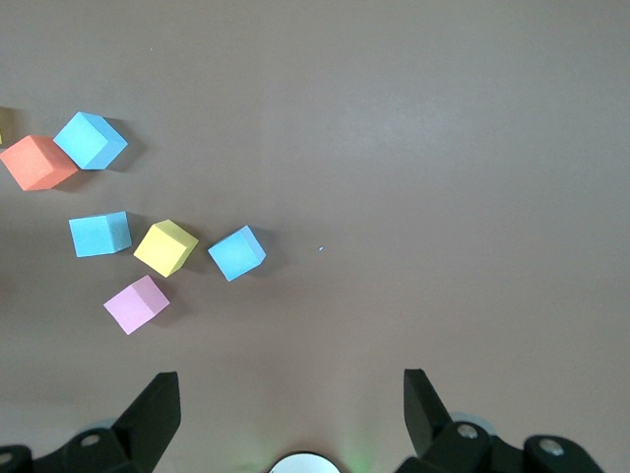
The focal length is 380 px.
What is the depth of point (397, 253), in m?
0.64
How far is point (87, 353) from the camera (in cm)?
68.5
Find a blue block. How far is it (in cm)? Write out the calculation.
Pixel: (89, 138)
Edge pixels: (73, 159), (109, 123)
Span in pixels = √((109 − 73)² + (159 − 123)²) = 51 px
True span ≈ 8.1 cm
Distance from the camera = focal length × true span / span in pixels = 380 × 8.1 / 51 = 60.4 cm
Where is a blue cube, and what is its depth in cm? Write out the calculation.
Pixel: (96, 234)
Edge pixels: (97, 215), (103, 253)
Span in pixels = √((103 − 97)² + (253 − 215)²) = 38 px
True span ≈ 6.0 cm
Distance from the camera = focal length × true span / span in pixels = 380 × 6.0 / 38 = 60.0 cm
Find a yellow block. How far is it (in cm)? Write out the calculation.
Pixel: (167, 245)
Edge pixels: (151, 267), (179, 227)
Span in pixels = √((179 − 151)² + (267 − 227)²) = 49 px
True span ≈ 7.6 cm
Distance from the camera = focal length × true span / span in pixels = 380 × 7.6 / 49 = 58.9 cm
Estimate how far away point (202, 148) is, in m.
0.61
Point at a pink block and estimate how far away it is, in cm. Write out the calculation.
Pixel: (141, 301)
Edge pixels: (125, 288), (148, 319)
Span in pixels = √((148 − 125)² + (319 − 288)²) = 39 px
True span ≈ 6.2 cm
Distance from the camera = focal length × true span / span in pixels = 380 × 6.2 / 39 = 60.4 cm
